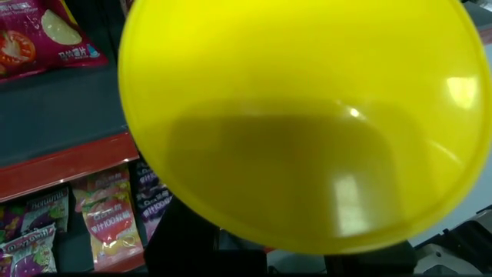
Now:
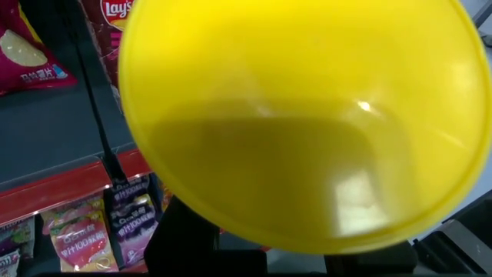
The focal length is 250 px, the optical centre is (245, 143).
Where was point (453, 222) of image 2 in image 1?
[488, 212]
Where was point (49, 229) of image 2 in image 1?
[81, 207]
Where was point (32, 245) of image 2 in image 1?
[66, 221]
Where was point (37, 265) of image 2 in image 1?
[71, 238]
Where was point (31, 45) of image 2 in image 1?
[68, 25]
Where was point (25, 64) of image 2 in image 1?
[63, 42]
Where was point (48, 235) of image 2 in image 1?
[80, 212]
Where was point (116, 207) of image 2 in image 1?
[141, 189]
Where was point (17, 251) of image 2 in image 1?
[53, 224]
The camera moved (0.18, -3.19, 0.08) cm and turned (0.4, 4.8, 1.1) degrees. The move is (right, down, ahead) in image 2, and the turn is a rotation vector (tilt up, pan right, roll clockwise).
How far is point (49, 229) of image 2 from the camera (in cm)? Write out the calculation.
Match in image 1: (81, 207)
Lens distortion: small
Corrected for the turn = (81, 207) rotated by (-0.4, -4.8, -1.1) degrees = (50, 216)
Shift in y = 216 - 229 = -13 px
Pixels from centre = 216 - 143 = 73 px
Depth = (focal length * move down - pixels from centre * move ahead) / shift = (250 * (-3.19) - 73 * 0.08) / (-13) = (-797.5 - 5.84) / (-13) = -803.34 / (-13) = 61.8 cm
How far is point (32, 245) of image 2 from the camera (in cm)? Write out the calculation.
Match in image 1: (66, 221)
Lens distortion: small
Corrected for the turn = (66, 221) rotated by (-0.4, -4.8, -1.1) degrees = (33, 232)
Shift in y = 232 - 245 = -13 px
Pixels from centre = 232 - 143 = 89 px
Depth = (focal length * move down - pixels from centre * move ahead) / shift = (250 * (-3.19) - 89 * 0.08) / (-13) = (-797.5 - 7.12) / (-13) = -804.62 / (-13) = 61.9 cm
